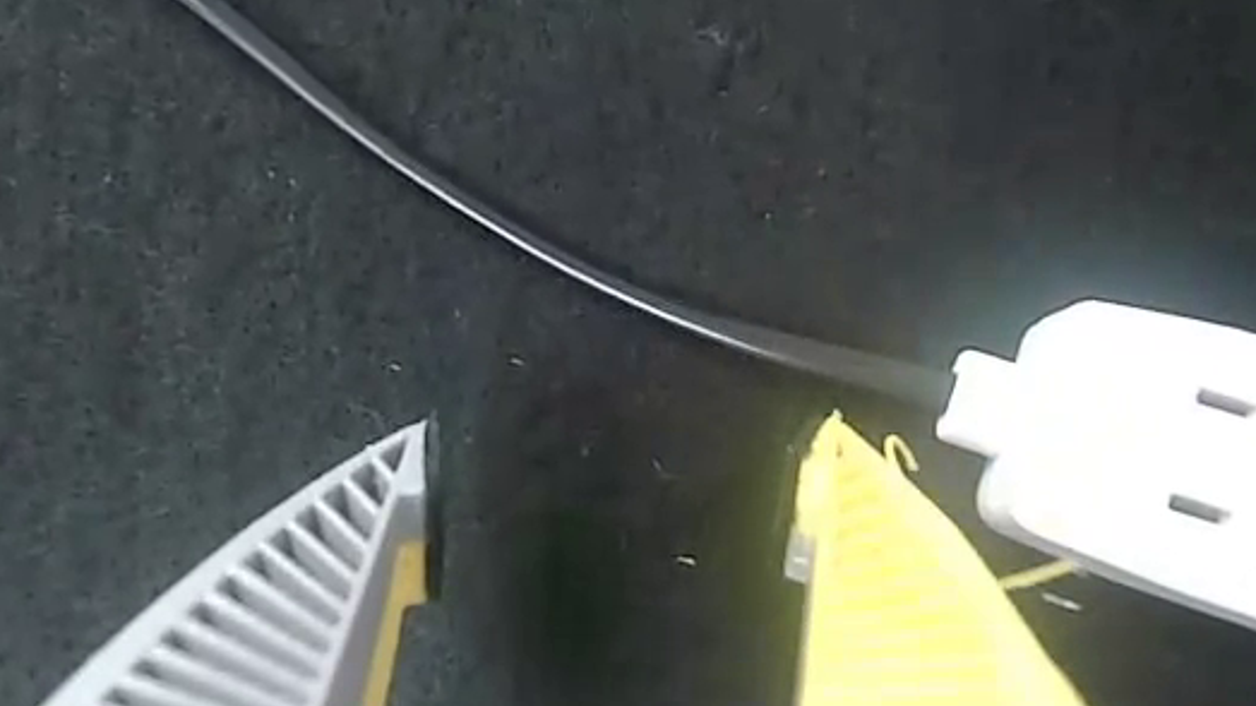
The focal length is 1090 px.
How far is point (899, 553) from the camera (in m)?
0.100
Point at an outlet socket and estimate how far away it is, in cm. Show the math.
Location: (1161, 462)
Edge pixels: (1125, 582), (1209, 321)
Size in the image = sqrt((1209 - 1125)**2 + (582 - 321)**2) = 274 px
True size ~ 2.9 cm
Distance = focal length * true size / size in the image = 1090 * 2.9 / 274 = 11.5 cm
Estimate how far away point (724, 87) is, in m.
0.146
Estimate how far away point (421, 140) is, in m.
0.148
